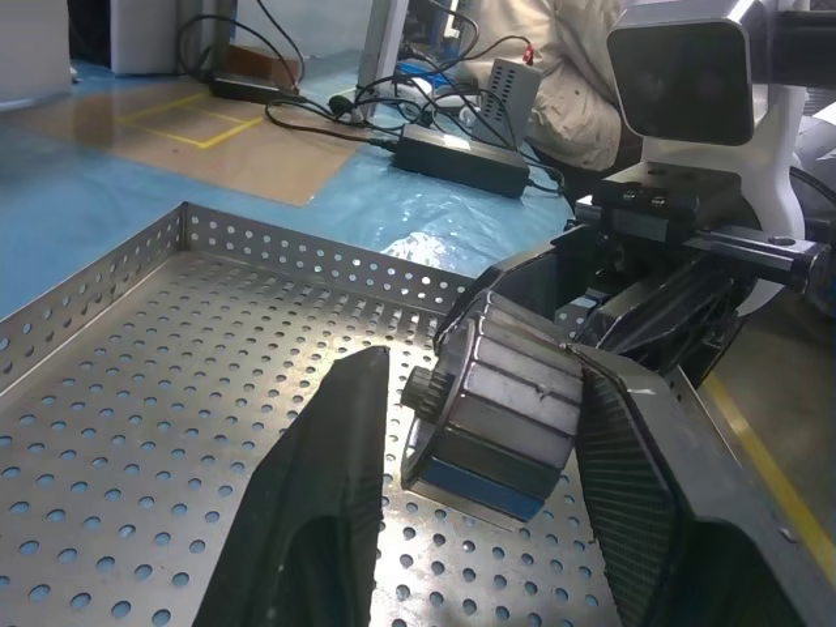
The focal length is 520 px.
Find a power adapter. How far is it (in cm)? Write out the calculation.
Location: (425, 150)
Opposite edges: (395, 143), (527, 177)
Apparent size = sqrt((527 - 395)^2 + (177 - 143)^2) = 136 px
Physical size ≈ 20.5 cm
Distance from the camera = focal length * physical size / apparent size = 520 * 20.5 / 136 = 78.4 cm
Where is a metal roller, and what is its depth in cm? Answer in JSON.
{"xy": [498, 405], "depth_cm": 9.4}
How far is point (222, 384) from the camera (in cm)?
29.9
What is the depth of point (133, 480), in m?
0.231
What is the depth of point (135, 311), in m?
0.336
